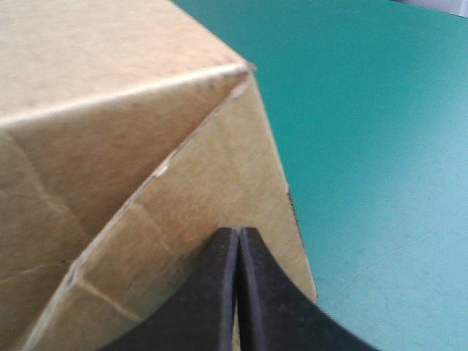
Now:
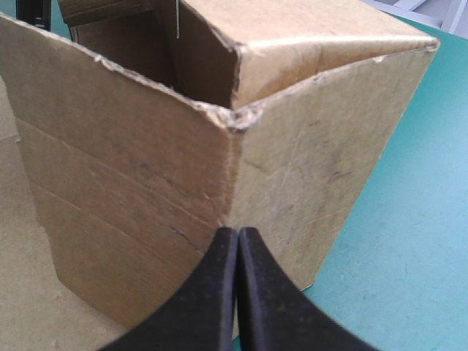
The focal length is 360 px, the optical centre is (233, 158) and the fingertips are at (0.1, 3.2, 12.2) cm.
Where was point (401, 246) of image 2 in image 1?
[381, 277]
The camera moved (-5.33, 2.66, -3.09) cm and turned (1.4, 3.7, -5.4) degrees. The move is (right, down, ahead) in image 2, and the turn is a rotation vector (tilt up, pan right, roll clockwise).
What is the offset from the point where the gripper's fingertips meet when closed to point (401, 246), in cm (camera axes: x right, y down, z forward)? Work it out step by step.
Match in image 1: (381, 277)
Lens distortion: small
Corrected for the turn = (381, 277) rotated by (-1.4, -3.7, 5.4) degrees = (344, 296)
Disparity in x = 344 - 401 = -57 px
Pixels from centre = 344 - 233 = 111 px
Depth = (focal length * move right - pixels from centre * move ahead) / disparity = (360 * (-5.33) - 111 * (-3.09)) / (-57) = (-1918.8 - (-342.99)) / (-57) = -1575.81 / (-57) = 27.6 cm
Right of the camera = (x - centre x) * depth / focal length = (401 - 233) * 27.6 / 360 = 12.9 cm
Down from the camera = (y - centre y) * depth / focal length = (246 - 158) * 27.6 / 360 = 6.7 cm
From the fingertips = (right, down, depth) - fingertips = (12.9, 6.7, 27.6) - (0.1, 3.2, 12.2) = (12.8, 3.5, 15.4) cm
Between the fingers? no
